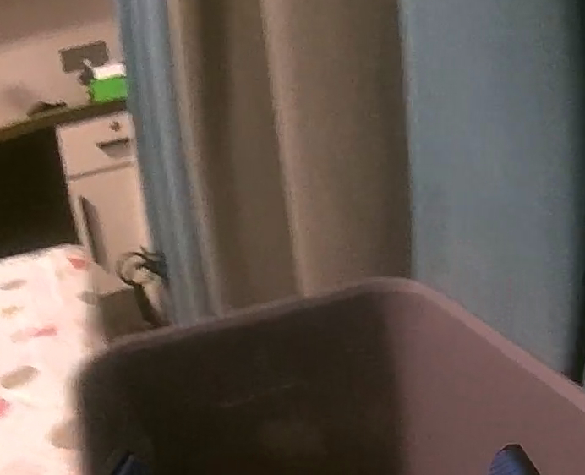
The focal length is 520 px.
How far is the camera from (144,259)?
4.322 ft

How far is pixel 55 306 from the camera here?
46.8cm

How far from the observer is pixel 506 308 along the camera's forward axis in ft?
0.893

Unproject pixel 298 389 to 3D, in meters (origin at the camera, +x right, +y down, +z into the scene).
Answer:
(0.004, 0.102, 0.344)

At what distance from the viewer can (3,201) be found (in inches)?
55.50

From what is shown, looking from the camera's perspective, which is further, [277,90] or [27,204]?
[27,204]

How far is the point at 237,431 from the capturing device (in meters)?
0.334

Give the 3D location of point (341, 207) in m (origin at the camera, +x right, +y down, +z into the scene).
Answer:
(0.036, -0.022, 0.382)

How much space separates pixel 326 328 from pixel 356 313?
23 mm

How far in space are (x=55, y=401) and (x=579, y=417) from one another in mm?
322

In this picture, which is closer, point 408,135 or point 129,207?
point 408,135

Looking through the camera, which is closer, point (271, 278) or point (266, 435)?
point (266, 435)

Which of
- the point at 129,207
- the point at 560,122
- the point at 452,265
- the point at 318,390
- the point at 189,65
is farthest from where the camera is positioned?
the point at 129,207

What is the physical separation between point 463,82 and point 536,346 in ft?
0.481

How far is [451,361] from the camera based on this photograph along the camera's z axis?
31.4 centimetres

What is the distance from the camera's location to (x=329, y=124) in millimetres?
365

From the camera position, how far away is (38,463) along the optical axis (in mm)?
260

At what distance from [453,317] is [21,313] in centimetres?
40.0

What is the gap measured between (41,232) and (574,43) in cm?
152.4

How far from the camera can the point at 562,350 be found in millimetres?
240

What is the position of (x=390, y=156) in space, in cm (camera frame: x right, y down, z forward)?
(6.7, -5.7, 35.8)

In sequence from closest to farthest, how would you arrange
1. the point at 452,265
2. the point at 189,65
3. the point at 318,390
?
the point at 452,265 → the point at 318,390 → the point at 189,65

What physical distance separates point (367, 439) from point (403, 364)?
69mm
